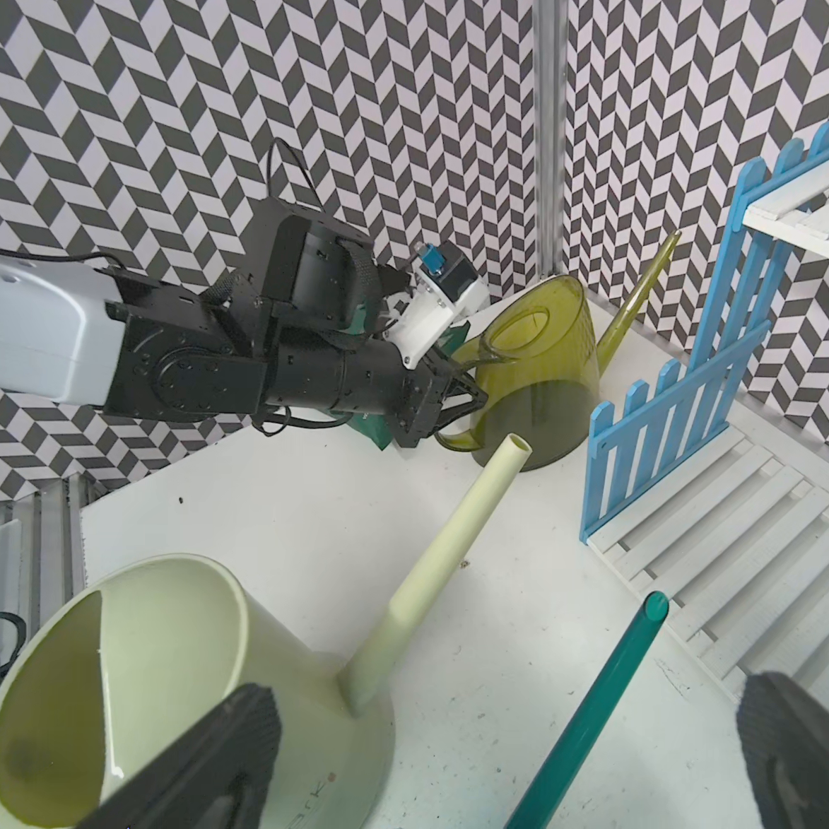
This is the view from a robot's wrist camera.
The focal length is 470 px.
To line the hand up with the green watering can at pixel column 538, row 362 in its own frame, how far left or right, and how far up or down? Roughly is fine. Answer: 67 mm to the right, 74 mm down
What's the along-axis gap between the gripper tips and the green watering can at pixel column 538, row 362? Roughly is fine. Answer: 379 mm
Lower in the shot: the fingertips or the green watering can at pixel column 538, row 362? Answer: the fingertips
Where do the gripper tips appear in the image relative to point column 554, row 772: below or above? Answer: above
